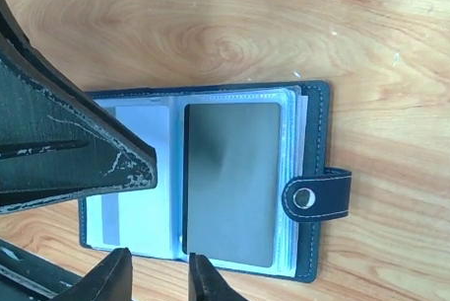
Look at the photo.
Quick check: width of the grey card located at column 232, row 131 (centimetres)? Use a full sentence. The grey card located at column 232, row 131 is approximately 5.1 centimetres in width.
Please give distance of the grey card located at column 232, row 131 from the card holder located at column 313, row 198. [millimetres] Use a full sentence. The segment joining the grey card located at column 232, row 131 and the card holder located at column 313, row 198 has a length of 57 millimetres.
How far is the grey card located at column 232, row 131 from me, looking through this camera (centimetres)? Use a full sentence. From where the picture was taken, the grey card located at column 232, row 131 is about 22.3 centimetres away.
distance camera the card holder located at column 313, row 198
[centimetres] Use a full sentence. Measured from the camera, the card holder located at column 313, row 198 is 19.5 centimetres away.
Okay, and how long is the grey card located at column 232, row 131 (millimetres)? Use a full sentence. The span of the grey card located at column 232, row 131 along its longest direction is 85 millimetres.
